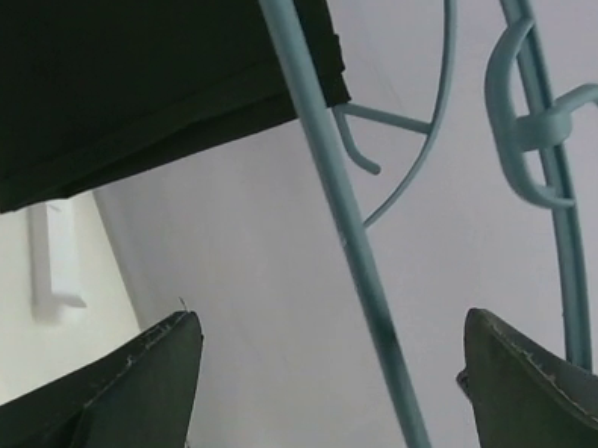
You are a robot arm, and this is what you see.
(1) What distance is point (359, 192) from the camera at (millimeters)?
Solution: 551 millimeters
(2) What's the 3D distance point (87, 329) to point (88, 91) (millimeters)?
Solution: 257 millimeters
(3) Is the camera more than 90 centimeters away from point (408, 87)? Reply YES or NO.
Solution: NO
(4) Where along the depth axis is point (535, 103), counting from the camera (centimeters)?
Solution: 18 centimeters
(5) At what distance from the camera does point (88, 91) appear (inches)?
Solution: 14 inches
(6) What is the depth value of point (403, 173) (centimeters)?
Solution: 53 centimeters
